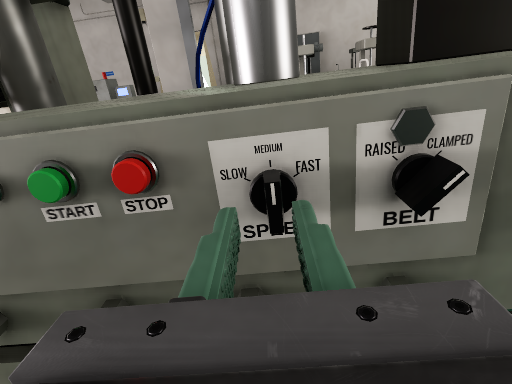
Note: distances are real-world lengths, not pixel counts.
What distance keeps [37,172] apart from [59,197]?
0.82 inches

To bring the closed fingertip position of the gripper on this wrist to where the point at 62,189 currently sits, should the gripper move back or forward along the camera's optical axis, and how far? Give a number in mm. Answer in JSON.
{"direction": "forward", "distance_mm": 30}

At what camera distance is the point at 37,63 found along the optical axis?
1.687ft

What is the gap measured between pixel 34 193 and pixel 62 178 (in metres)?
0.021

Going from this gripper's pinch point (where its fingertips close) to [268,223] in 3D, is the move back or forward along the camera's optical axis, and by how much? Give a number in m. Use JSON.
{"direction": "forward", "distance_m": 0.033}

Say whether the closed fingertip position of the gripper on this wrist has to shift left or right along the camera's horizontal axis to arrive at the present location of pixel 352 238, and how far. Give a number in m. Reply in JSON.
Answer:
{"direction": "right", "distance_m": 0.070}

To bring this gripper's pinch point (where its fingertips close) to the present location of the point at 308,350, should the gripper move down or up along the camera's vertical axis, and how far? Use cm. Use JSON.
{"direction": "down", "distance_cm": 1.7}

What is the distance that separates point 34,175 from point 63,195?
0.83 inches

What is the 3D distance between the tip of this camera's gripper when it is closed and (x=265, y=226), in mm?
54

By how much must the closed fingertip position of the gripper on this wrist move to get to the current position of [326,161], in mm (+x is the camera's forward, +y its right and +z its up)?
(32, 43, 37)

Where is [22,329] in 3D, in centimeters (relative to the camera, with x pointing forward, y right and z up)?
(27.3, -22.7, -13.4)

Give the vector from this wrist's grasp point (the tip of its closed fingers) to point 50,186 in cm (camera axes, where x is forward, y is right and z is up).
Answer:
(2.8, -14.5, 1.9)

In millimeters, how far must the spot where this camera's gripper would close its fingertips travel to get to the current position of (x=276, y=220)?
18

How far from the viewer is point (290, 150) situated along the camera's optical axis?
0.193 metres

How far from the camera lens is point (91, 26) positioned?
26.466ft

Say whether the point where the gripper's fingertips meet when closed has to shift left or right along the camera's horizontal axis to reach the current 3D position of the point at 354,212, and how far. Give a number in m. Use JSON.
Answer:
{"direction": "right", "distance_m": 0.068}

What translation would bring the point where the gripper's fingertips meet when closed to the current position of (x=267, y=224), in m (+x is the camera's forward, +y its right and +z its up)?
(0.053, 0.003, -0.009)

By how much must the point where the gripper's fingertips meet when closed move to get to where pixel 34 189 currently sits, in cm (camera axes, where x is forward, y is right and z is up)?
(3.0, -15.7, 1.7)

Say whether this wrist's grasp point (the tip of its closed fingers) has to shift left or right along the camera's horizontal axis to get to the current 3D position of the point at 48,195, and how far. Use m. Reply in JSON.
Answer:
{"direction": "left", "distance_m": 0.149}

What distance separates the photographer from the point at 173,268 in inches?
9.21
